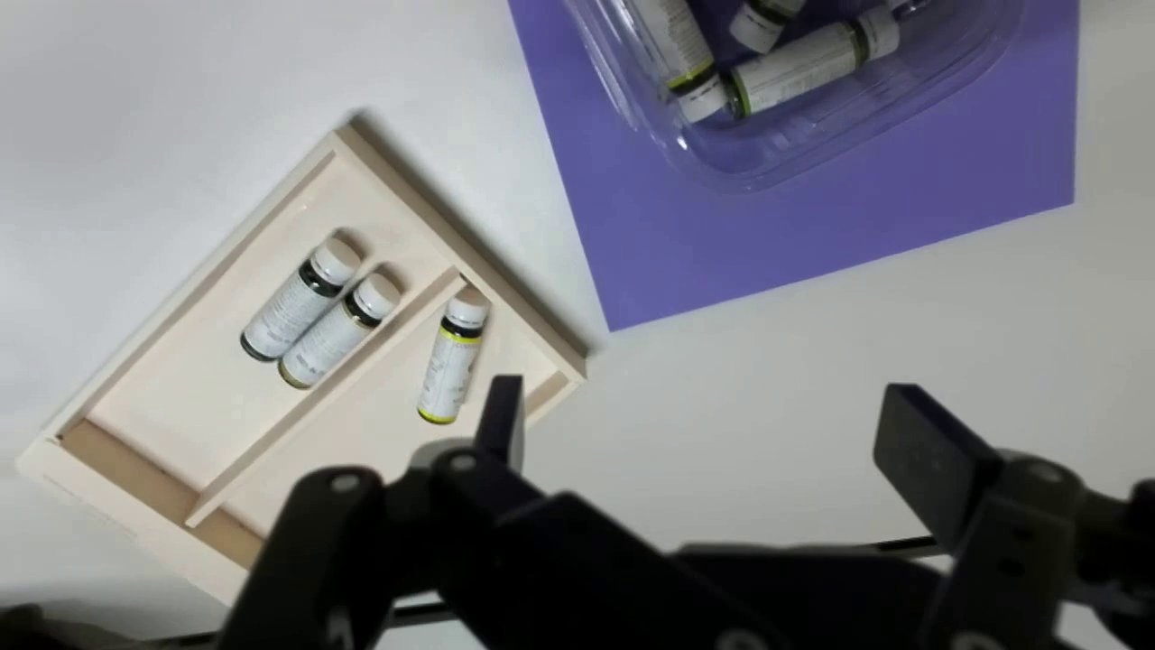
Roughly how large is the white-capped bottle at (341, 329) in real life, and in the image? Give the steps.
True size ≈ 8.2 cm
Opposite edges: (287, 382), (390, 282)
Size in the image = √((390 − 287)² + (382 − 282)²) = 144 px
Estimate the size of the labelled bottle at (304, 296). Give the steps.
True size ≈ 8.3 cm
Opposite edges: (250, 356), (349, 247)
Size in the image = √((349 − 250)² + (356 − 247)²) = 147 px
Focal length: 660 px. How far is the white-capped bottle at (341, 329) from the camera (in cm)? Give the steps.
Depth = focal length × true size / size in the image = 660 × 8.2 / 144 = 37.6 cm
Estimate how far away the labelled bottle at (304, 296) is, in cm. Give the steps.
Depth = focal length × true size / size in the image = 660 × 8.3 / 147 = 37.3 cm
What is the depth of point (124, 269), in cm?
36.1
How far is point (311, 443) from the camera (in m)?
0.403
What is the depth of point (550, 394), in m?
0.380
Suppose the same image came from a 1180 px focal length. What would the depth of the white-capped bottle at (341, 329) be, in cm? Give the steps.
Depth = focal length × true size / size in the image = 1180 × 8.2 / 144 = 67.2 cm
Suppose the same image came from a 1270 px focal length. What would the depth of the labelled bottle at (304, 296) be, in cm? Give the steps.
Depth = focal length × true size / size in the image = 1270 × 8.3 / 147 = 71.7 cm
